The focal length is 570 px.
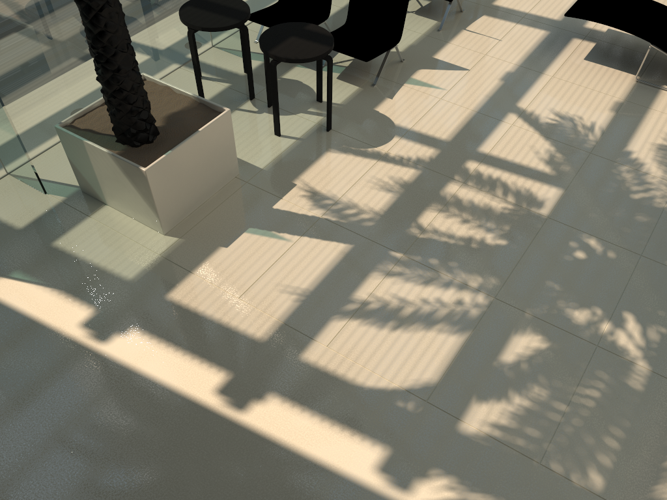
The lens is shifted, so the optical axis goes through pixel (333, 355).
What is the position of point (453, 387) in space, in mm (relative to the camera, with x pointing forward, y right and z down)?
(3954, 832, 223)

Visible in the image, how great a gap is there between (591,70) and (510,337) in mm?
4148

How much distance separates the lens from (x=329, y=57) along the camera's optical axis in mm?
5101

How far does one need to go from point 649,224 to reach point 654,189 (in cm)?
51

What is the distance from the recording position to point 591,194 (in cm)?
519

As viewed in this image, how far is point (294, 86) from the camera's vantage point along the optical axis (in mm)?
6128

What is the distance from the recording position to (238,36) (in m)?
6.26

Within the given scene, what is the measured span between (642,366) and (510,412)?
3.60ft

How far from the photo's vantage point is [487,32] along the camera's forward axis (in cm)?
691

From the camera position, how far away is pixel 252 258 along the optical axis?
15.2 feet

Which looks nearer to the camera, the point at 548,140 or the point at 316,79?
the point at 548,140

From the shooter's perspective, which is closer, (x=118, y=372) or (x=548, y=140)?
(x=118, y=372)

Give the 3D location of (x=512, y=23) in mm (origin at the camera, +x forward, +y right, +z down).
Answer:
(7060, 2231, -4128)

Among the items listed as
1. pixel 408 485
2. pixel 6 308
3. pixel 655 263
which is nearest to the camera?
pixel 408 485

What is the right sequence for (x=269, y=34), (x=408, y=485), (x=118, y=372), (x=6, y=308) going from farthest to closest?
(x=269, y=34)
(x=6, y=308)
(x=118, y=372)
(x=408, y=485)

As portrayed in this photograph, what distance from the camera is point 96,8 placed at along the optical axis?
366cm

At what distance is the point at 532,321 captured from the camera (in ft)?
14.1

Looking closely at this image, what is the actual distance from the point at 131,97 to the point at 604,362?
394cm

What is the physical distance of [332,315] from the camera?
4.31 m

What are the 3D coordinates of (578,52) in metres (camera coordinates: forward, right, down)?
(6.68, 2.88, -3.57)

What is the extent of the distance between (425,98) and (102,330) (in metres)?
4.15

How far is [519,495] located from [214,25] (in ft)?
16.0
